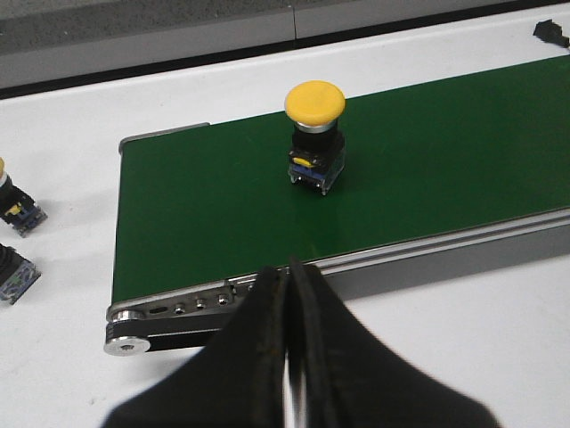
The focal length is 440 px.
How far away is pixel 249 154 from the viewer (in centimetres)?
35.3

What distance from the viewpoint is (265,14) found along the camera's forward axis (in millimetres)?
510

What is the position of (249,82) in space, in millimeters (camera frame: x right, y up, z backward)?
(-43, 132, -517)

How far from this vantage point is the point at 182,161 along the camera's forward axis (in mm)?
355

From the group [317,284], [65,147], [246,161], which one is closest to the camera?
[317,284]

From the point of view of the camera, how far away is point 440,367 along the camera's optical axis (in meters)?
0.306

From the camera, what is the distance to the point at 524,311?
324 millimetres

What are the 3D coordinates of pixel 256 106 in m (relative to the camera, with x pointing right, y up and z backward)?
(-0.032, 0.098, -0.490)

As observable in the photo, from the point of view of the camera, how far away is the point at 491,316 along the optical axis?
32.5 centimetres

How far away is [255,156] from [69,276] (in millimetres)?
192

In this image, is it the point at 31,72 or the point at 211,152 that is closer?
the point at 211,152

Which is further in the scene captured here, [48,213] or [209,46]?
[209,46]

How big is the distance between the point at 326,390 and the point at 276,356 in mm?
14

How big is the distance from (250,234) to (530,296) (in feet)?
0.706

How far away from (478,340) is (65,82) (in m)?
0.528

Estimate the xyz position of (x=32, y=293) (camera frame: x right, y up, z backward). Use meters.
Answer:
(-0.213, -0.084, -0.371)

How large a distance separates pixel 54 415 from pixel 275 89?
14.60 inches

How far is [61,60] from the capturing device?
518mm

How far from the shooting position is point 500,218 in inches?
11.65

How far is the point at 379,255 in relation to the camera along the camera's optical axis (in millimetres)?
297

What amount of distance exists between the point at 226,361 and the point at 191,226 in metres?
0.251

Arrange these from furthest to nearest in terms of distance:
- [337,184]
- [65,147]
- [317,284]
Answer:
[65,147] > [337,184] > [317,284]

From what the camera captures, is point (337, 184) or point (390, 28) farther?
point (390, 28)
